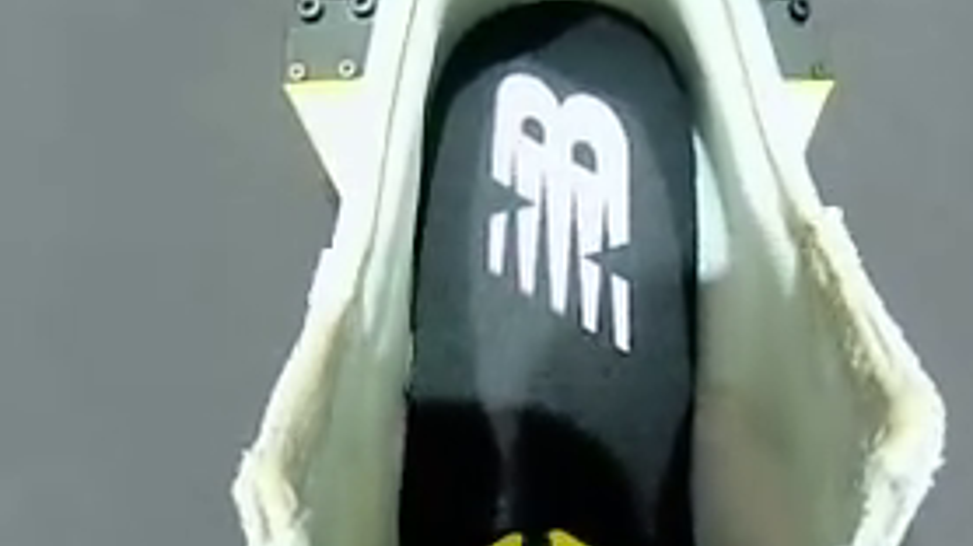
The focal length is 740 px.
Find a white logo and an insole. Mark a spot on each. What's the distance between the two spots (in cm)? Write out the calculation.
White logo: pixel (558, 148), depth ~ 15.7 cm
Insole: pixel (558, 250), depth ~ 15.1 cm
Gap across the image ~ 2.2 cm
Depth gap = 15.7 - 15.1 = 0.6 cm
Distance = sqrt(gap across the image**2 + depth gap**2) = sqrt(2.2**2 + 0.6**2) = 2.3 cm
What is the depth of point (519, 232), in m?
0.153
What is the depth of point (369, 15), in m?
0.153
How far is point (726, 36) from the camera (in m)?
0.113
